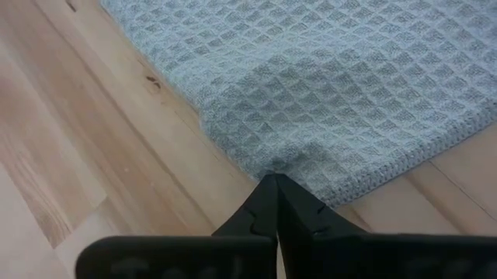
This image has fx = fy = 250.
Operator: lateral offset of the light grey towel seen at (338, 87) from the end effector's fingertips. Report lengths in centimeters. Digits only. Positive means right.
Robot: 2.9
Operator: how far is the light grey towel in front of gripper along the direction its pointing
Report lengths in centimeters. Digits only.
Robot: 1.6
